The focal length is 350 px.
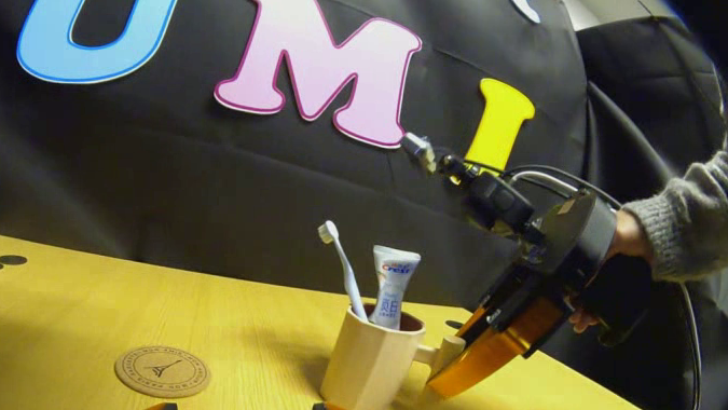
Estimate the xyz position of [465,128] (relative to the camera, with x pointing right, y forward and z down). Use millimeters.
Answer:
(233, 734, -192)

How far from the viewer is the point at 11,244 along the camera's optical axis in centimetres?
37.7

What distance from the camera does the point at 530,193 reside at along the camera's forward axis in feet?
2.740

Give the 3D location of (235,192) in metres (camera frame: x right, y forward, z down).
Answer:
(-0.220, 0.570, -0.028)

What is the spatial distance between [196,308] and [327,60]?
0.521 metres

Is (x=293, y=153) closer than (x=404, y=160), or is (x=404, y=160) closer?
(x=293, y=153)

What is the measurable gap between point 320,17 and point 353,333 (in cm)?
59.5

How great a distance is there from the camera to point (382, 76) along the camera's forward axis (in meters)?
0.629

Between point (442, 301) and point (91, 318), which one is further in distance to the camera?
point (442, 301)

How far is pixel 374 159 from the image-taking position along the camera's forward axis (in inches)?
25.74

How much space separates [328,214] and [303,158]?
12.7 centimetres

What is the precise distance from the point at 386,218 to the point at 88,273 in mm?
558

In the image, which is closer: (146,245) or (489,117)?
(146,245)

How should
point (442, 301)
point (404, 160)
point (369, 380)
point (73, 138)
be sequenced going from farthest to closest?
point (442, 301)
point (404, 160)
point (73, 138)
point (369, 380)

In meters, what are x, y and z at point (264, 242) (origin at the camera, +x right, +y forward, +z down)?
(-0.183, 0.617, 0.078)

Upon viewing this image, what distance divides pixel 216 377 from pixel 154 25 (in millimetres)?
599

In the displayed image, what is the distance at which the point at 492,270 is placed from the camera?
33.41 inches

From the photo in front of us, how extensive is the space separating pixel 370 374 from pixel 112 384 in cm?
22.8

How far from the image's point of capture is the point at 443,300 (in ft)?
2.667

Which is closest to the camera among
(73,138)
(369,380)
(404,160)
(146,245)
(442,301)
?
(369,380)

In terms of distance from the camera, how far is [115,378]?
7.95 inches

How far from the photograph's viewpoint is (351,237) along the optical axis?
673 mm

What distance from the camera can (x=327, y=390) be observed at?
287 millimetres
